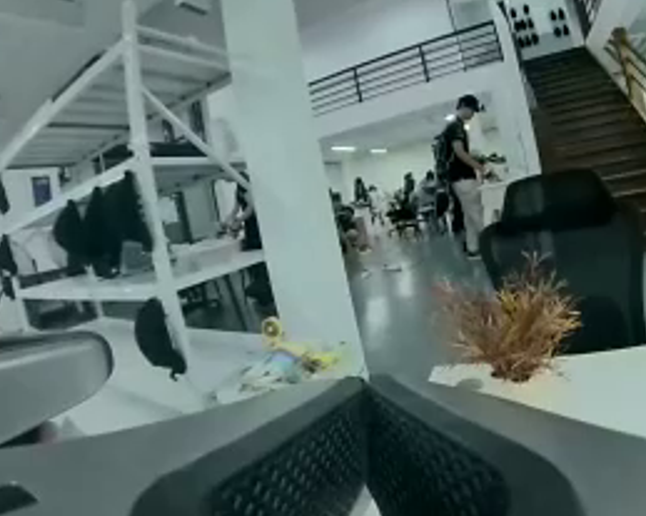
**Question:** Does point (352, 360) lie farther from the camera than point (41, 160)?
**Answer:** no

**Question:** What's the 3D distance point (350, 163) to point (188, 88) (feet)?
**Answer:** About 18 feet, straight-line.

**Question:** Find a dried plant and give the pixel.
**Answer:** (512, 322)

